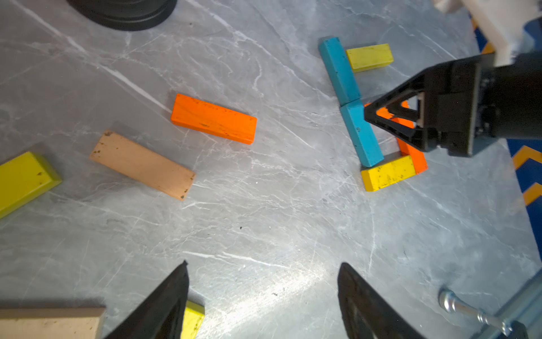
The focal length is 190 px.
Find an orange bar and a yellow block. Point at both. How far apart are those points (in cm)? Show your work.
Orange bar: pixel (196, 114), depth ≈ 20.2 cm
Yellow block: pixel (386, 174), depth ≈ 27.6 cm
Gap across the image ≈ 25.8 cm
Depth gap = 27.6 - 20.2 = 7.4 cm
Total distance = √(gap across the image² + depth gap²) = √(25.8² + 7.4²) = 26.8 cm
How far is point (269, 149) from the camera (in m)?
0.24
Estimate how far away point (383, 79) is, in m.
0.32
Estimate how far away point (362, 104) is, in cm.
27.7
